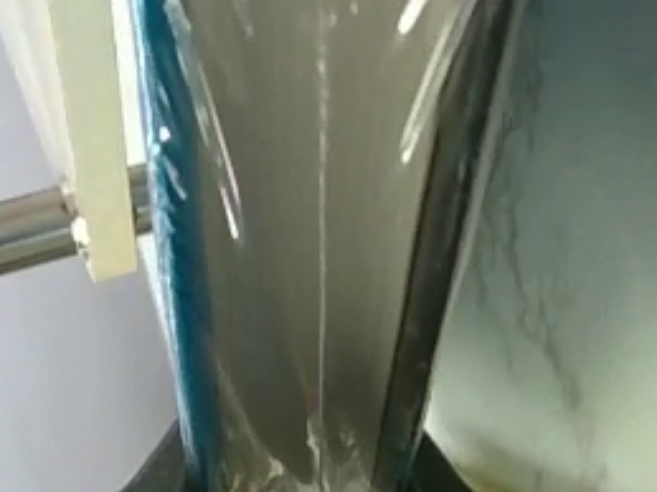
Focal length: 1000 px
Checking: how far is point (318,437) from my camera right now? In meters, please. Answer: 0.094m.
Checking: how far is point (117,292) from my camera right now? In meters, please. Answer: 0.767m.
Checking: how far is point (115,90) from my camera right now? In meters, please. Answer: 0.273m.
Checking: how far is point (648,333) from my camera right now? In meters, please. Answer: 0.164m.
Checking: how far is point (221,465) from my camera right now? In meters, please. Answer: 0.098m.
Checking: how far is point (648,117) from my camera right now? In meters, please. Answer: 0.149m.
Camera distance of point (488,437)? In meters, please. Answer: 0.233m.
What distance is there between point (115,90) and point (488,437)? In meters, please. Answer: 0.136m.
